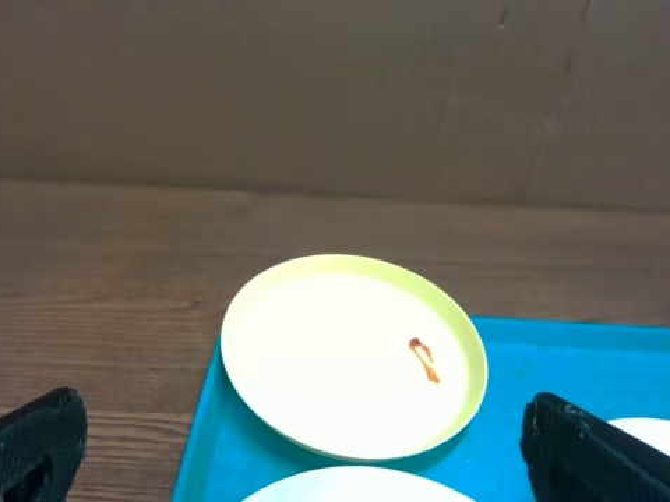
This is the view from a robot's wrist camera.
| the yellow-green plate at (337, 370) → the spot at (94, 446) length (inches) | 6 |
| deeper of the spot at (388, 444) and the yellow-green plate at (337, 370) | yellow-green plate at (337, 370) |
| the spot at (94, 446) depth value (inches) | 10 |
| the spot at (335, 426) distance from lens (inches) | 11 |
| straight-line distance the spot at (335, 426) to the spot at (612, 340) (inches) | 10 |
| which farther the spot at (612, 340) vs the spot at (341, 414) | spot at (612, 340) |
| distance between the spot at (388, 444) and the spot at (550, 74) (inches) | 19 |
